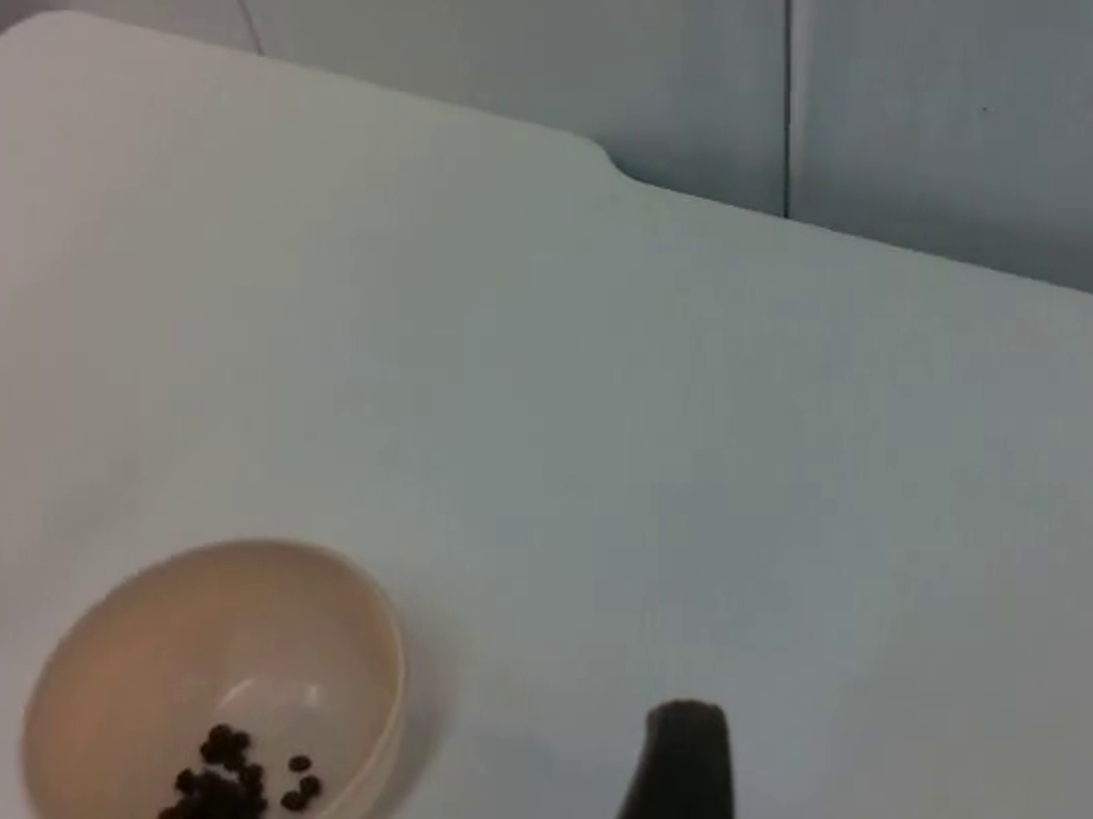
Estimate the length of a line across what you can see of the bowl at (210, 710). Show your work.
Physical size ≈ 14.5 cm
Edges: (33, 691), (398, 737)
Size in pixels = √((398 - 33)² + (737 - 691)²) = 368 px
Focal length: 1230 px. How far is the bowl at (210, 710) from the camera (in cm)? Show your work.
Distance from the camera = focal length · physical size / size in pixels = 1230 · 14.5 / 368 = 48.5 cm
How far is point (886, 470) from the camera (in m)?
0.60
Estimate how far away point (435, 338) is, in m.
0.69
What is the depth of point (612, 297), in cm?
69.7
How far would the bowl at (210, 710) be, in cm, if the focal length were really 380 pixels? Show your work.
Distance from the camera = focal length · physical size / size in pixels = 380 · 14.5 / 368 = 15.0 cm
